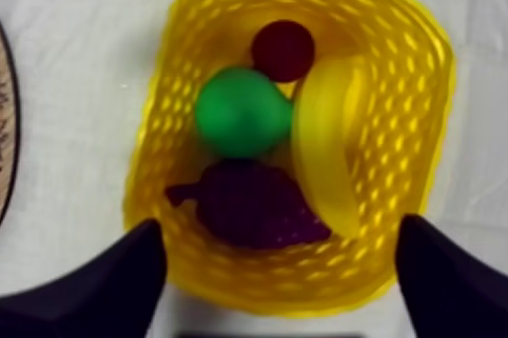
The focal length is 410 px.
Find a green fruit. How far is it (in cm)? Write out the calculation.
Pixel: (242, 107)
Opposite edges: (210, 79), (271, 148)
Size in pixels = √((271 - 210)² + (148 - 79)²) = 92 px
Real size ≈ 6.2 cm
Depth = focal length · real size / size in pixels = 410 · 6.2 / 92 = 27.6 cm
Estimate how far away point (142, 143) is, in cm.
20.9
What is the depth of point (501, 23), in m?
0.353
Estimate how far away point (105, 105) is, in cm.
29.8
